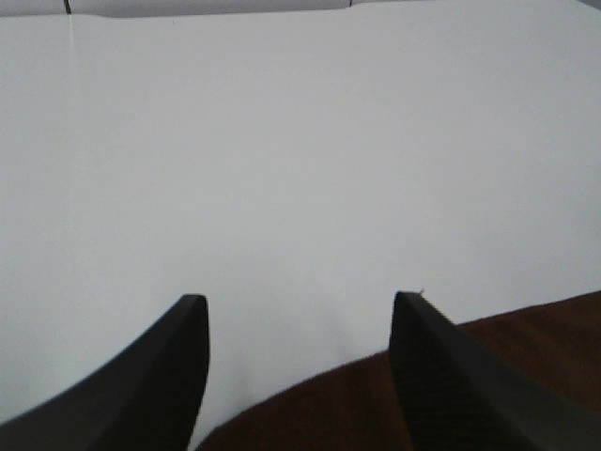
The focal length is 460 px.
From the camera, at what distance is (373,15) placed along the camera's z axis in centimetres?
67.9

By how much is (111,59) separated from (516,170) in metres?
0.421

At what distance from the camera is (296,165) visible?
38.1 cm

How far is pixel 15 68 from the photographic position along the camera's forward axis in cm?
47.3

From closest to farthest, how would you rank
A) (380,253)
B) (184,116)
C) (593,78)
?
(380,253) < (184,116) < (593,78)

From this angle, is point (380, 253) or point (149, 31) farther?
point (149, 31)

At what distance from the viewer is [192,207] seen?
0.335 metres

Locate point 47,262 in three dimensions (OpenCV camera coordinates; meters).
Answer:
(-0.152, 0.035, 0.284)

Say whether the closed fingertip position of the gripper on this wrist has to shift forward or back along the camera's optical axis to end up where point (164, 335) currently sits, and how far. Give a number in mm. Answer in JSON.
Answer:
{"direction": "back", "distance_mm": 28}

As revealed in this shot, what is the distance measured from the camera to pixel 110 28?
57.2cm

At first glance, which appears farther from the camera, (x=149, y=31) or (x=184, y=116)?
(x=149, y=31)

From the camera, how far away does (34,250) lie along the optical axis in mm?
290

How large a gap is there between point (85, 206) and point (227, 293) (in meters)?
0.124

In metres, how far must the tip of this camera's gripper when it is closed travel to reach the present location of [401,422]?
0.131

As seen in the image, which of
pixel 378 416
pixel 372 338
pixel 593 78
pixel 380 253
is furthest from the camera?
pixel 593 78

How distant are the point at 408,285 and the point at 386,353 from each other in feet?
0.184

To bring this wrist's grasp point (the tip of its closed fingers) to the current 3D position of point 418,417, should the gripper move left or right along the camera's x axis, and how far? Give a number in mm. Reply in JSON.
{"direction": "right", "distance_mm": 26}

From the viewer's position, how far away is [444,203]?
14.04 inches

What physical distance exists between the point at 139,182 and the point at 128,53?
0.241 meters

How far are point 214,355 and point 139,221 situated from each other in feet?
0.385

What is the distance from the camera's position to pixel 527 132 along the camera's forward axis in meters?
0.446

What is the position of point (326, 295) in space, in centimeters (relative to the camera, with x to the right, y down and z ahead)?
(1.7, 5.6, 28.5)

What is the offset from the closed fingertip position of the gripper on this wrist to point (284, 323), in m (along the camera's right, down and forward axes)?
(-0.008, 0.037, 0.148)

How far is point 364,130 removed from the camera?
43.0 centimetres

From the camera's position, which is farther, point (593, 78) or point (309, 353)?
point (593, 78)

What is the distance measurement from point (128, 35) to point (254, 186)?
32.5 centimetres

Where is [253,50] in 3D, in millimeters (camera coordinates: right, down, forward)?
(-54, -184, 552)
